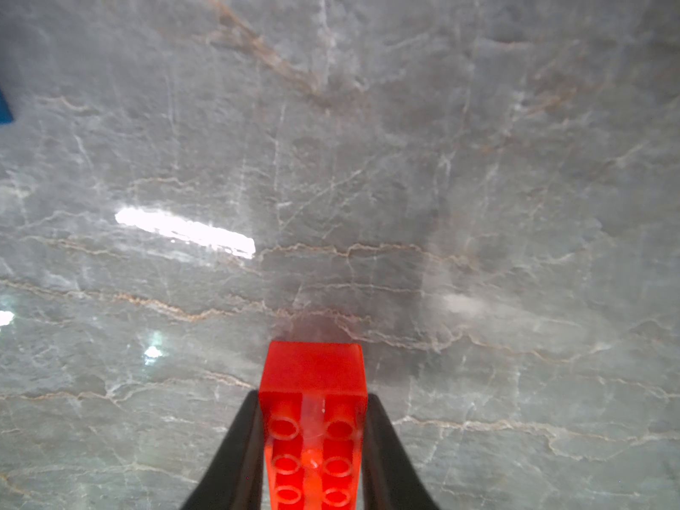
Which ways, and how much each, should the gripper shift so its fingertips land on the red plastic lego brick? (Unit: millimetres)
0 mm right, 14 mm up, 5 mm back.
